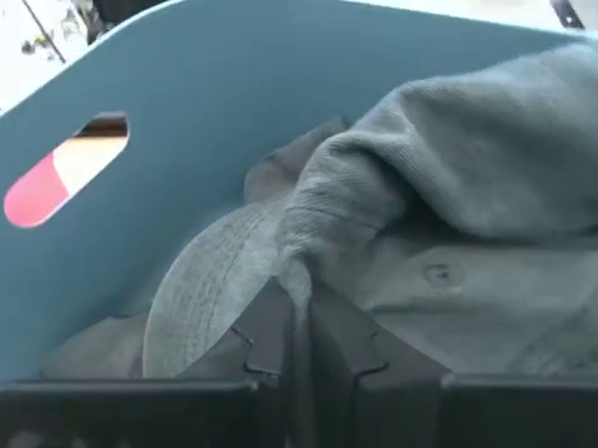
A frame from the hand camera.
> Roughly how much farther back than the point at (x=430, y=242) is the point at (x=148, y=106)? Answer in centimetres.
4.6 cm
> How much is the distance from the point at (x=490, y=143) to the grey-green hat at (x=460, y=162)? Answer in centimetres.
1.0 cm
> Work out how far the grey-green hat at (x=460, y=162) is from the camera's viewpoint. Answer in centimetres.
12.6 cm
> Looking at this photo, what's the depth of the point at (x=268, y=321)? Answer in centimetres.
7.7 cm
